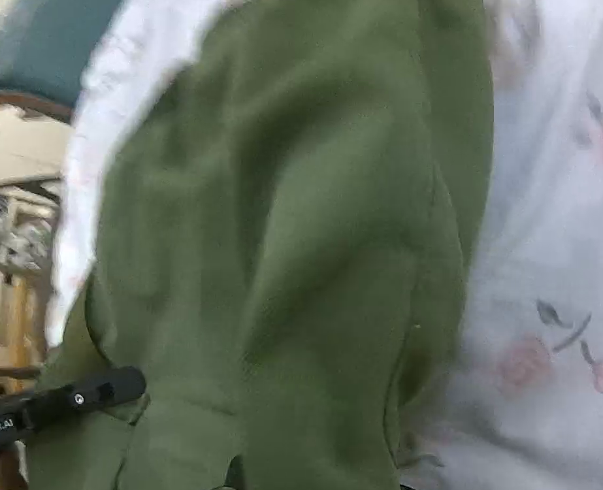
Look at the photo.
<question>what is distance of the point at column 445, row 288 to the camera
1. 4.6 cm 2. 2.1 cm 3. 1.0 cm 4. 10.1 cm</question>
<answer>4</answer>
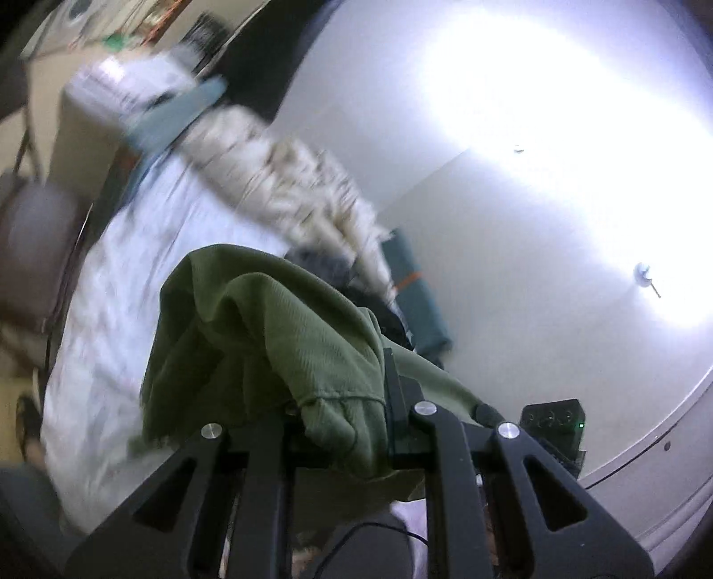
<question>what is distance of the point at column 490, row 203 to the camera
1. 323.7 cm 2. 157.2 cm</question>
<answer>2</answer>
